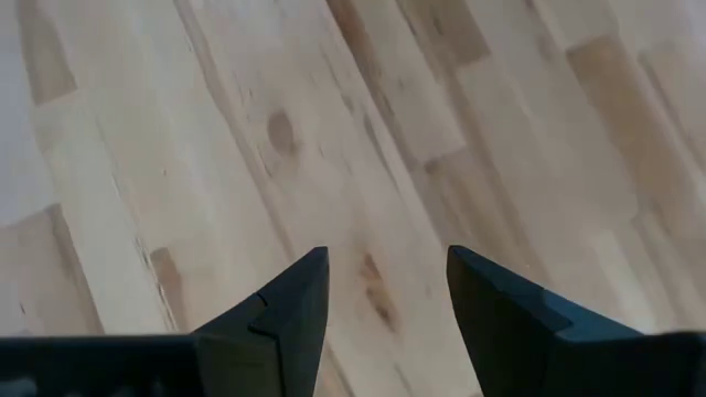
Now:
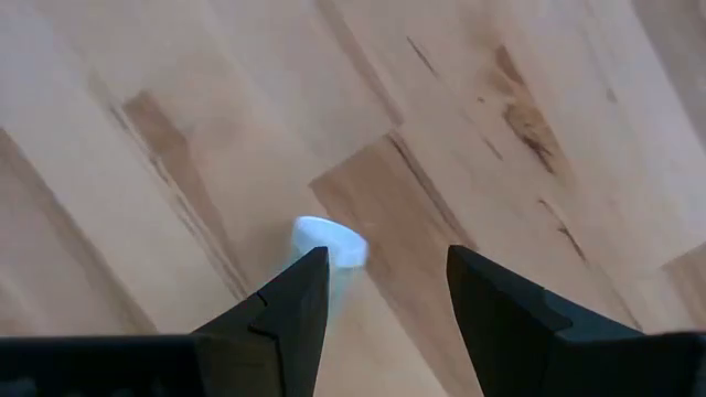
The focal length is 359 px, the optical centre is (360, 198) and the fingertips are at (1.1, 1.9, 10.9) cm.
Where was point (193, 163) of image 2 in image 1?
[182, 294]
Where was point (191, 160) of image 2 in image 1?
[181, 291]
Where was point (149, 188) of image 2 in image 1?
[151, 303]
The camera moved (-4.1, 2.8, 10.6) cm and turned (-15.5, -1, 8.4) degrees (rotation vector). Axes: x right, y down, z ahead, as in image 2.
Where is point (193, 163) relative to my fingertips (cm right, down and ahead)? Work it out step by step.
Same point in image 1: (182, 294)
Lens distortion: small
Without the rotation = (182, 294) rotated by (15.5, 1, -8.4) degrees = (205, 218)
Parallax in y = 218 - 163 = 55 px
Pixels from centre = 218 - 198 = 20 px
Depth = (focal length * move down - pixels from centre * move ahead) / parallax = (359 * 2.8 - 20 * 10.6) / 55 = (1005.2 - 212) / 55 = 793.2 / 55 = 14.4 cm
Right of the camera = (x - centre x) * depth / focal length = (193 - 360) * 14.4 / 359 = -6.7 cm
Down from the camera = (y - centre y) * depth / focal length = (163 - 198) * 14.4 / 359 = -1.4 cm
From the fingertips = (right, down, depth) - fingertips = (-6.7, -1.4, 14.4) - (1.1, 1.9, 10.9) = (-7.8, -3.3, 3.5) cm
Is that point where the fingertips would close? no
